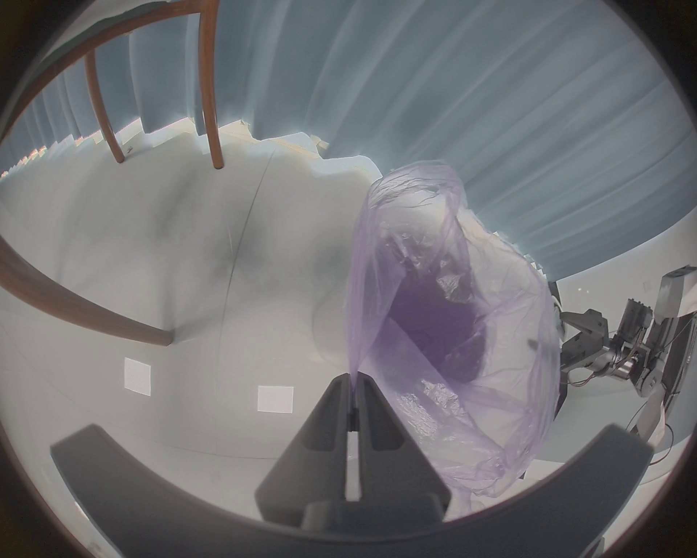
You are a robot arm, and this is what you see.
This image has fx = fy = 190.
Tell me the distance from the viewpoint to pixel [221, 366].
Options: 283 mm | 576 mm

283 mm

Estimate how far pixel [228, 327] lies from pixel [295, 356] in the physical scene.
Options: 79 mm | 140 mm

140 mm

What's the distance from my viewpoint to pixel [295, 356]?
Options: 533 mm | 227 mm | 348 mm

348 mm

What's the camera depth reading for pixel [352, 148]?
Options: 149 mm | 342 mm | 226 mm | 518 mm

518 mm

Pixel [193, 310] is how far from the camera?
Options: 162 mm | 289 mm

289 mm

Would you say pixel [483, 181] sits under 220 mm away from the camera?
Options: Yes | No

No

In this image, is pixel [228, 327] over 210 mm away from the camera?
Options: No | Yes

Yes

